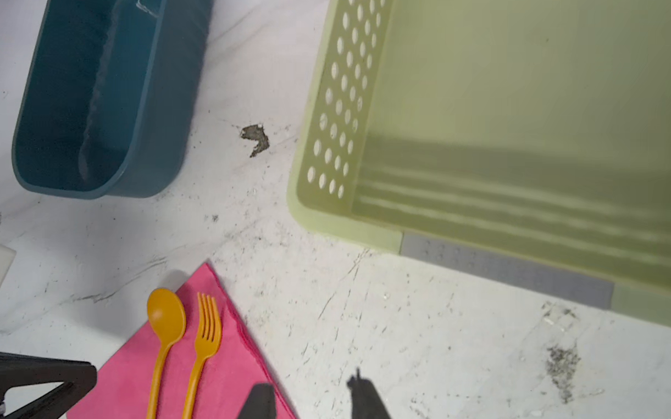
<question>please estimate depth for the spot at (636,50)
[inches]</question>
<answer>9 in</answer>
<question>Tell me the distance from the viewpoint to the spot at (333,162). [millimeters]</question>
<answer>233 mm</answer>
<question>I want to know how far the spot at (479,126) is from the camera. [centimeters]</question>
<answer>25 cm</answer>
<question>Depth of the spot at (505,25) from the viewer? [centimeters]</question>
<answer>25 cm</answer>
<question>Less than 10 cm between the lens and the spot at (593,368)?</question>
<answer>no</answer>
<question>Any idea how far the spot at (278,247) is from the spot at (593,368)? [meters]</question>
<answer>0.20 m</answer>
